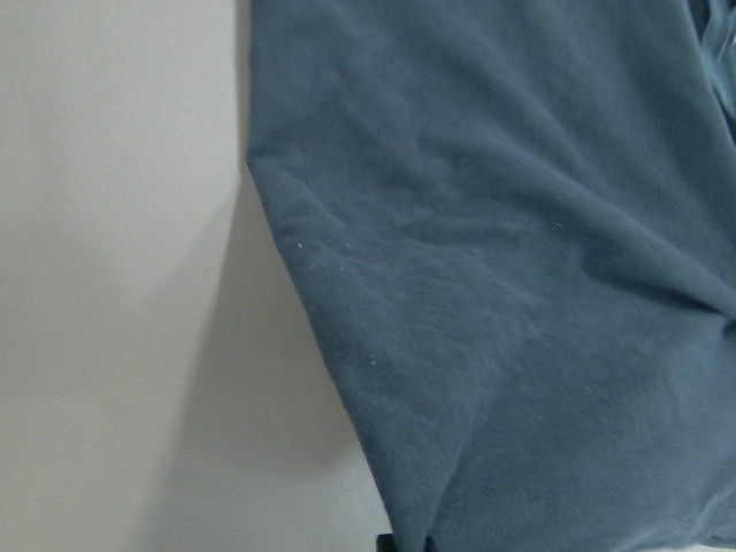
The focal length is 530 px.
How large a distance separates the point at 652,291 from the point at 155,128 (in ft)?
0.82

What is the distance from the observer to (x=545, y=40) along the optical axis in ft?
0.87

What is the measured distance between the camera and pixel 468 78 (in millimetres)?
249

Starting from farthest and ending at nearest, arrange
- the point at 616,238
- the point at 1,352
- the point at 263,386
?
the point at 616,238 → the point at 263,386 → the point at 1,352

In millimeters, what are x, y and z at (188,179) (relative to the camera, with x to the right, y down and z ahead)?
(-72, -40, 213)

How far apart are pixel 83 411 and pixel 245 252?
0.283 ft

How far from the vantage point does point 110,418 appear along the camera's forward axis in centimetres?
20.7

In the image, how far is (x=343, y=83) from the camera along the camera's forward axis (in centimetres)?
23.0

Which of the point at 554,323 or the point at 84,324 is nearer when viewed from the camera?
the point at 84,324

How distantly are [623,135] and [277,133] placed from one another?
18.7cm

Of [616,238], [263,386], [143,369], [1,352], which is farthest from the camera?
[616,238]

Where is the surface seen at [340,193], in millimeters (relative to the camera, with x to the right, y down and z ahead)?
(-12, -38, 236)

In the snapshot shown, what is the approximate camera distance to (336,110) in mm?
233

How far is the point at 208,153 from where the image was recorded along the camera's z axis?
0.22 metres

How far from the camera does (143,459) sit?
214mm

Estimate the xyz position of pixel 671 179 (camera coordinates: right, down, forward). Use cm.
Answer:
(16.9, -5.5, 29.8)

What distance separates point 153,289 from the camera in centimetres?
21.0

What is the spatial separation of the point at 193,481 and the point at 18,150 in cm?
14.3

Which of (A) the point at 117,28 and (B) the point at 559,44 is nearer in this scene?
(A) the point at 117,28

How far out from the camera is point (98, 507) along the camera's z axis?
208 millimetres

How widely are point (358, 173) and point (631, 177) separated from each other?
0.16 meters

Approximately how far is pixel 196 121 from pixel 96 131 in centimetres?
3.7

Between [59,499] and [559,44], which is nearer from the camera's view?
[59,499]
